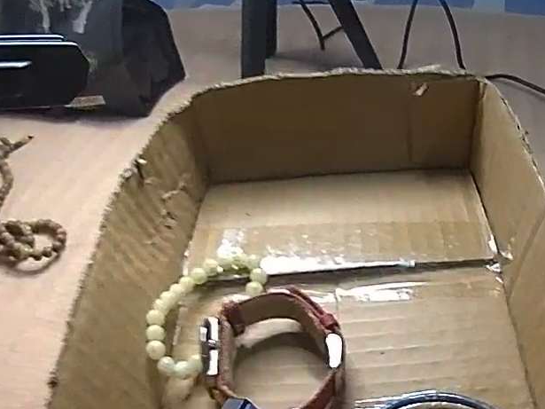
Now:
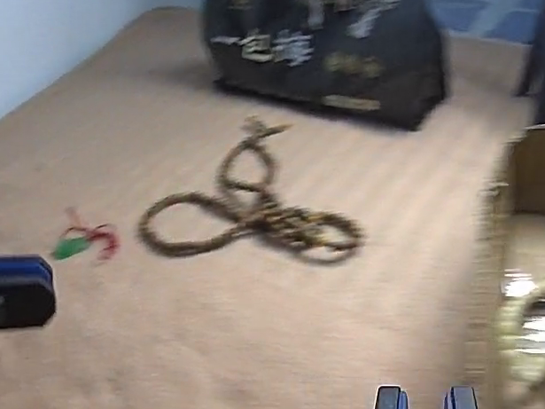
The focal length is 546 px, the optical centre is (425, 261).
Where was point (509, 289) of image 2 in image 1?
[186, 272]
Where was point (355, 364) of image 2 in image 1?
[38, 374]
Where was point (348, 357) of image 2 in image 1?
[34, 368]
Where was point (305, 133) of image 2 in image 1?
[43, 141]
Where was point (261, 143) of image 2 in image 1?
[5, 160]
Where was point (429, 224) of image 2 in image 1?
hidden
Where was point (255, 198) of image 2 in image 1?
out of view
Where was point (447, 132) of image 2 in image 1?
hidden
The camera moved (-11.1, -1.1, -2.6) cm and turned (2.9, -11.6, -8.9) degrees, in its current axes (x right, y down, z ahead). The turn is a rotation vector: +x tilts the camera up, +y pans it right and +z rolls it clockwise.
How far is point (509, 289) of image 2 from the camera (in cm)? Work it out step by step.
In image 1: (186, 272)
Lens distortion: too large to triangulate
Estimated depth ≈ 29.2 cm
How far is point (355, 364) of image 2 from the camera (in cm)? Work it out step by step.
In image 1: (38, 374)
Lens distortion: too large to triangulate
Estimated depth ≈ 26.8 cm
